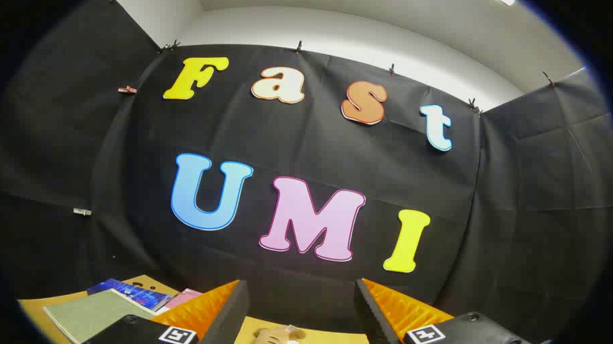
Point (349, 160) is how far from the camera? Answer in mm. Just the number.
868
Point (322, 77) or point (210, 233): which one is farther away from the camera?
point (322, 77)
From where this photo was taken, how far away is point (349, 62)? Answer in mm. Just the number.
1016
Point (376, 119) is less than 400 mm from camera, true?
No
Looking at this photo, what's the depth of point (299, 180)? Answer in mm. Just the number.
832
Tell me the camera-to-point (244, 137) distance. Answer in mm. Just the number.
863
